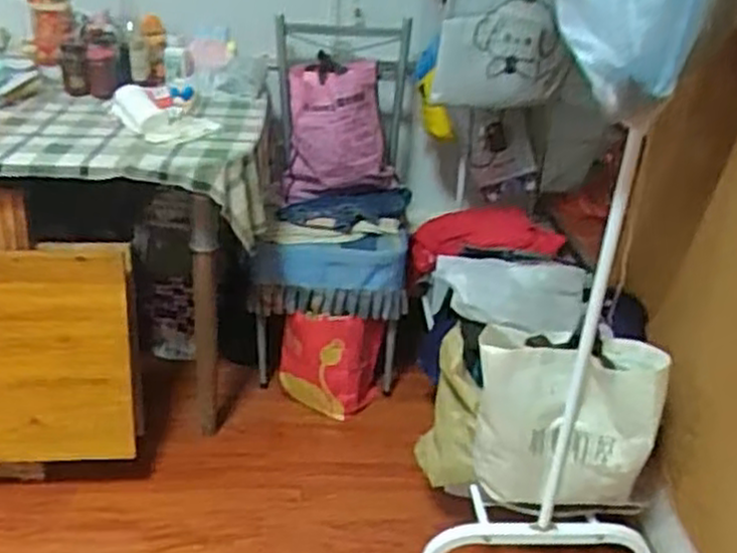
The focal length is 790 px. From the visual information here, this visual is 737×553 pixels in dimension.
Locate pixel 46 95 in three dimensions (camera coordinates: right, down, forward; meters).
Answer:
(-0.621, -0.350, 1.517)

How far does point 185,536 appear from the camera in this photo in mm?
1497

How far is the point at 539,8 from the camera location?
1.462 meters

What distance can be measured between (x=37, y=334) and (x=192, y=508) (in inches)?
17.68

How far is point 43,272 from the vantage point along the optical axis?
1387 millimetres

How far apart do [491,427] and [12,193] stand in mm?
910

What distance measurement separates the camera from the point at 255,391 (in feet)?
5.899

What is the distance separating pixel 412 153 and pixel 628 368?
2.992 ft

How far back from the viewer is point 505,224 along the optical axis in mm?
1772

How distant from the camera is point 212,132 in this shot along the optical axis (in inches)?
54.88

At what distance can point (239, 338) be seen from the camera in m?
1.837

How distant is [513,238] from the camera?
177.4cm

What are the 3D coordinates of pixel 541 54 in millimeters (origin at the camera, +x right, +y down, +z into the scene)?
(332, -426, 1511)

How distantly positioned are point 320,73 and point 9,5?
68.2 cm

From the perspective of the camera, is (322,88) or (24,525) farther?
(322,88)

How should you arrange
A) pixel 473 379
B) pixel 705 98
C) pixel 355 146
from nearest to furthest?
pixel 705 98, pixel 473 379, pixel 355 146

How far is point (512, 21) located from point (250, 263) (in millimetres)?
712

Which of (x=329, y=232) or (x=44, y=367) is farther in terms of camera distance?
(x=329, y=232)

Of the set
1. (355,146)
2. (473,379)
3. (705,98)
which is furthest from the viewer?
(355,146)

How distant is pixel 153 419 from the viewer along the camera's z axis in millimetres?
1797

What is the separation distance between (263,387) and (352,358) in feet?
0.763

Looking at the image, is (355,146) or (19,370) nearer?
(19,370)

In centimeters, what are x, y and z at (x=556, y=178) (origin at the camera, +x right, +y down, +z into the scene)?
(47.4, -24.7, 198.1)
